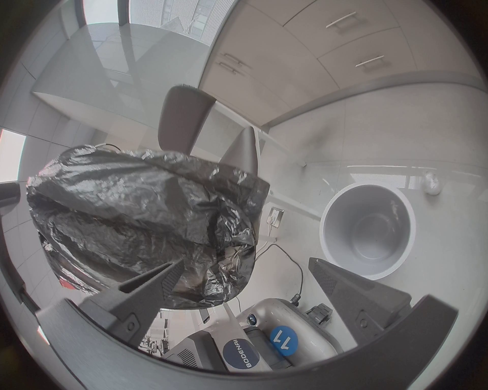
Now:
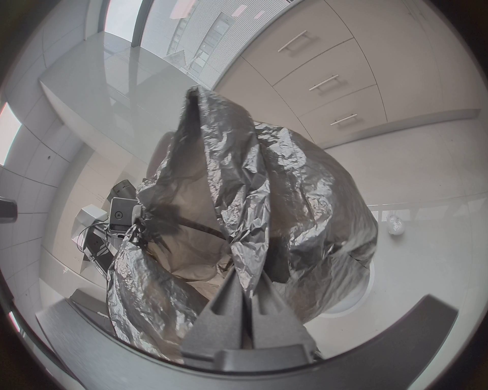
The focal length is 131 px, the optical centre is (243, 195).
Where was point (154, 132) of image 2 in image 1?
[161, 99]
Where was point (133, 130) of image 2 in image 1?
[140, 102]
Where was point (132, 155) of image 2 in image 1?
[143, 126]
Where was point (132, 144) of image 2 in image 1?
[141, 115]
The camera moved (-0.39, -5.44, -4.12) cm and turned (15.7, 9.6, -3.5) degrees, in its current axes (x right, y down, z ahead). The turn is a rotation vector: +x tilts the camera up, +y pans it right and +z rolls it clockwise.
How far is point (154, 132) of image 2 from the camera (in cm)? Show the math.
Match in image 1: (161, 99)
Lens distortion: too large to triangulate
Depth by eye ≈ 88.2 cm
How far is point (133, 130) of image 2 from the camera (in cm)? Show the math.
Match in image 1: (140, 102)
Lens distortion: too large to triangulate
Depth by eye ≈ 82.0 cm
